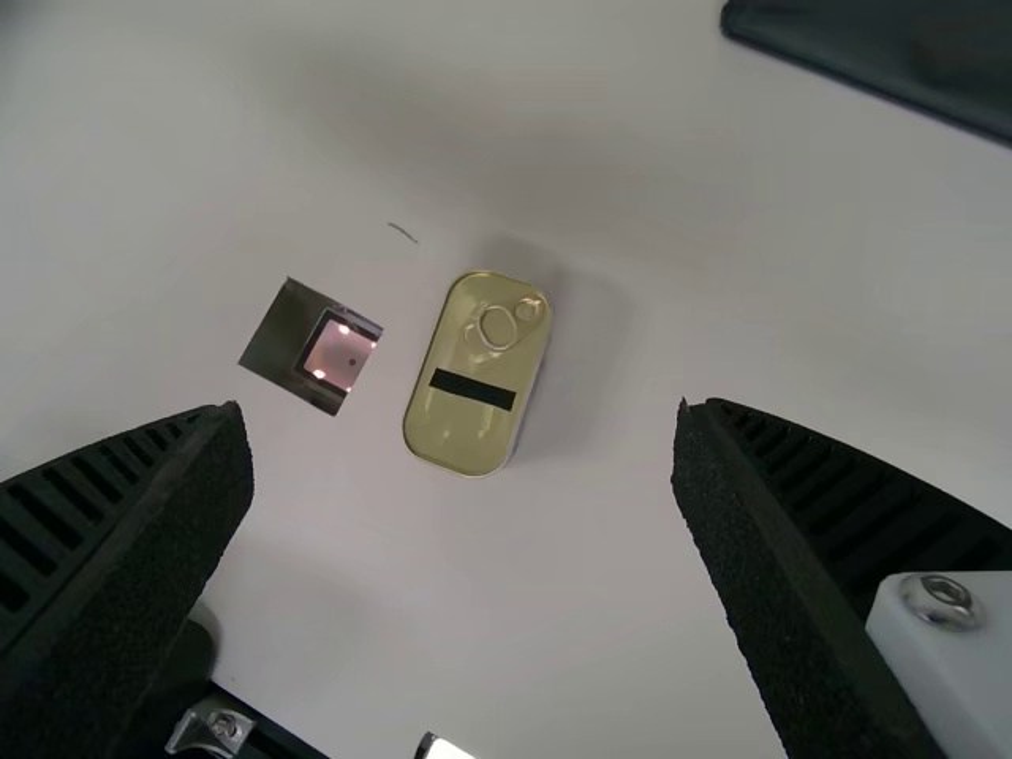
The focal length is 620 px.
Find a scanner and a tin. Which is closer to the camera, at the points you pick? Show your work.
Scanner: pixel (318, 350), depth ≈ 36.5 cm
Tin: pixel (478, 356), depth ≈ 30.3 cm
Comparison: 30.3 < 36.5
Closer: tin
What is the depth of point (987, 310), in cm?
32.8
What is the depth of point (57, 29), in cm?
41.8
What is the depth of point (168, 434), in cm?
9.9
